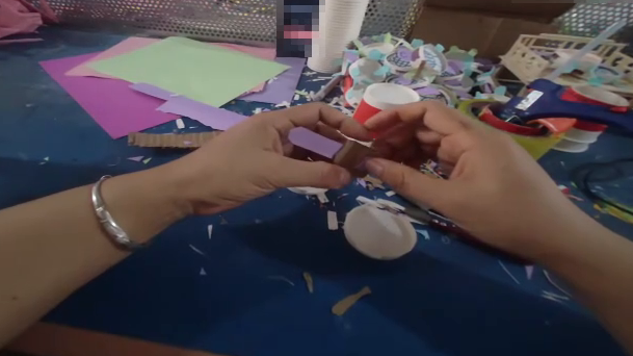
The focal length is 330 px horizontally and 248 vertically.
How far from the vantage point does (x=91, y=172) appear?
302 mm

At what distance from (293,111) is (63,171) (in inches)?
9.64

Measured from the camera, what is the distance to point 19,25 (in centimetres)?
45.7

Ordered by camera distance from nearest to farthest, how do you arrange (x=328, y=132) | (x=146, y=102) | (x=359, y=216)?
(x=328, y=132)
(x=359, y=216)
(x=146, y=102)

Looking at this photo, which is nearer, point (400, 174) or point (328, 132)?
point (400, 174)

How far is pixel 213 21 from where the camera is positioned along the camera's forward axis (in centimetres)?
63.1

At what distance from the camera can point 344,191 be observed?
1.079 ft

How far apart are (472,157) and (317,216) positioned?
14.9 cm

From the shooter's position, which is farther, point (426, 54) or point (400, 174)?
point (426, 54)

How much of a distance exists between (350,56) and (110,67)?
1.231 ft

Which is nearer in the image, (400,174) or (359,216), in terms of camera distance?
(400,174)

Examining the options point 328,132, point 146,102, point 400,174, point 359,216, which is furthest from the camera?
point 146,102

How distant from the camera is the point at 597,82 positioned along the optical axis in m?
0.462

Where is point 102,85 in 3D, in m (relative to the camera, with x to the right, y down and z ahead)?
(-0.301, -0.166, 0.402)

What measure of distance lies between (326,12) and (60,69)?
42.5 centimetres

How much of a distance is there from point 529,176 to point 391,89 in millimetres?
185

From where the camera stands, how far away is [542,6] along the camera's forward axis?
18.38 inches

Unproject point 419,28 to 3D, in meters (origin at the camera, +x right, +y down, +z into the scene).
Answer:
(0.178, -0.330, 0.508)

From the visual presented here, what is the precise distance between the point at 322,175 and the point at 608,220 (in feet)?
1.018

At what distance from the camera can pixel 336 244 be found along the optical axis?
28.9cm

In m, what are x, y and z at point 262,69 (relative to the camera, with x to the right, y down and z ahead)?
(-0.086, -0.232, 0.491)

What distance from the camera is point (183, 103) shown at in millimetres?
392

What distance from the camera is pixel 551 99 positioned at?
0.346 metres
